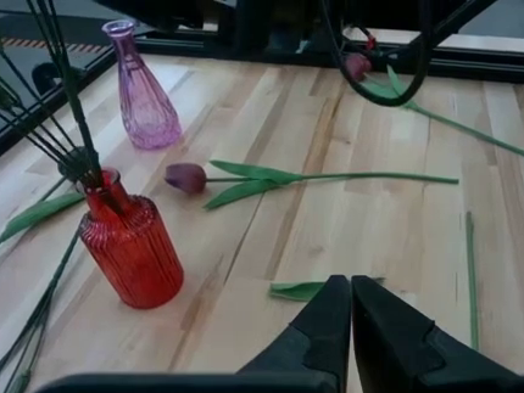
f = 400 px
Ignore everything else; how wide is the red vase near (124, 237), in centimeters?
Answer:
5.5
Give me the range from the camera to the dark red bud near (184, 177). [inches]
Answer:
17.1
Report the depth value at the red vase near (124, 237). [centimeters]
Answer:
29.3
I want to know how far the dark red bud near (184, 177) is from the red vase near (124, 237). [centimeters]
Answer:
15.6
